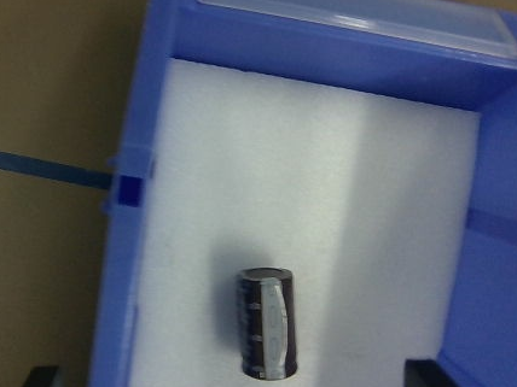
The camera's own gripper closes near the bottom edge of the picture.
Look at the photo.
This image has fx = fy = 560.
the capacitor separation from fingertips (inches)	5
